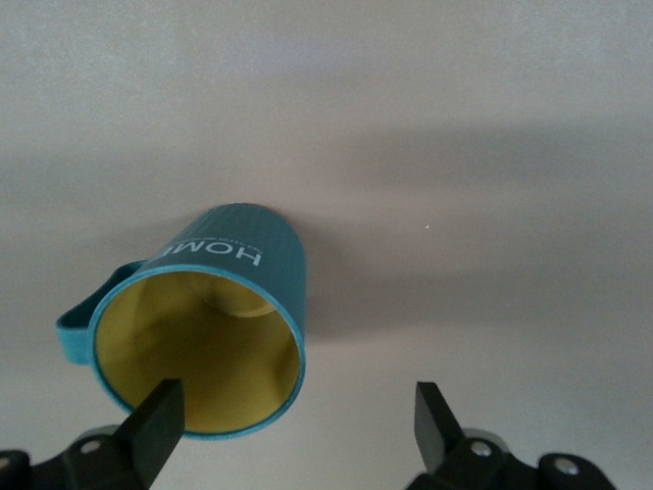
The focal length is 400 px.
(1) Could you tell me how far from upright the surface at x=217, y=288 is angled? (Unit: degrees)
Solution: 89
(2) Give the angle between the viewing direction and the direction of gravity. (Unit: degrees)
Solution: 21
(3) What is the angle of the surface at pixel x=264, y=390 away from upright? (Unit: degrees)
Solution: 3
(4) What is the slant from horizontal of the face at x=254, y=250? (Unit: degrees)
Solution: 89
